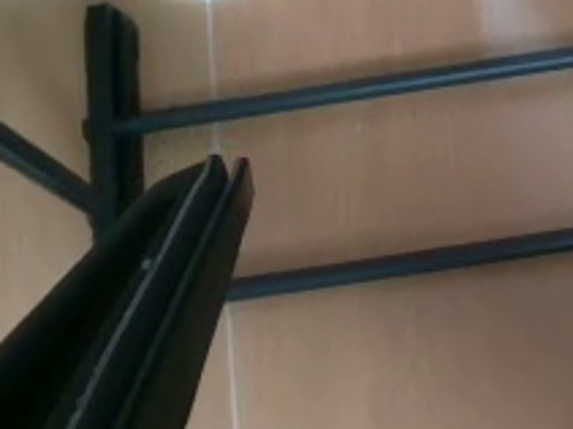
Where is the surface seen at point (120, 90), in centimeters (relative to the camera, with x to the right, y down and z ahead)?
(-14.0, -11.1, 85.2)

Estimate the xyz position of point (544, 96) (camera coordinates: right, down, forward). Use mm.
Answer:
(230, -107, 771)

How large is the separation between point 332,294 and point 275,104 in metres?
0.179

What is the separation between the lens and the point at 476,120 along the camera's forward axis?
781 mm

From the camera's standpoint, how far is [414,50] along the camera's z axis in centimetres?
81.6

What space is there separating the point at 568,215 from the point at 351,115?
216 mm

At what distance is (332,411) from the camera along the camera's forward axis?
742 mm

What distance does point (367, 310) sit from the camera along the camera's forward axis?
2.488 ft

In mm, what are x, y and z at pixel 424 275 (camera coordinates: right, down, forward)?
(119, 51, 754)

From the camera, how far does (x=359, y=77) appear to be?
2.697ft

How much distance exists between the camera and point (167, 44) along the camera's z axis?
880 mm

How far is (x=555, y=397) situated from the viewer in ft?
2.283

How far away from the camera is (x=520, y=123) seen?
2.524 feet

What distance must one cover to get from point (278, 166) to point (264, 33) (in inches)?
5.27

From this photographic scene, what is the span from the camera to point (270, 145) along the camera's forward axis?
0.825 m
